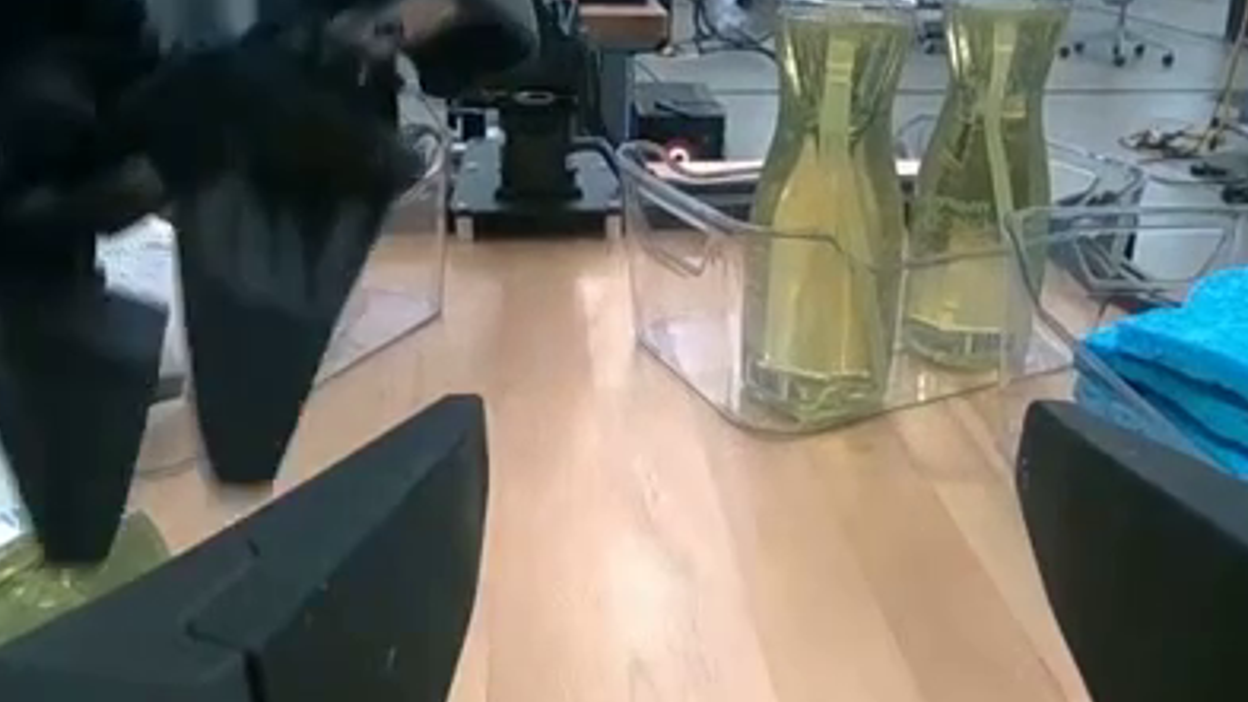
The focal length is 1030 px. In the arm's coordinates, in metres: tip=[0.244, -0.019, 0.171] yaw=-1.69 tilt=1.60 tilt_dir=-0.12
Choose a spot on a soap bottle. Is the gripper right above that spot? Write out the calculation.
Soap bottle: pixel (820, 322)
Where the gripper would land: below the picture
Offset right in the picture ≈ 0.071 m
Offset up in the picture ≈ 0.366 m
Picture right, in the arm's axes = (cos(yaw), sin(yaw)) = (cos(-1.69), sin(-1.69)) = (-0.119, -0.993)
Picture up, in the arm's axes = (-sin(yaw), cos(yaw)) = (0.993, -0.119)
Move = offset right × picture right + offset up × picture up = 0.071 × (-0.119, -0.993) + 0.366 × (0.993, -0.119) = (0.355, -0.114) m
New position = tip + move = (0.244, -0.019) + (0.355, -0.114) = (0.599, -0.133) m
Distance to move = √(0.355² + (-0.114)²) = 0.373 m
Lined up (within 0.02 m)? 0.373 ≥ 0.02, so no
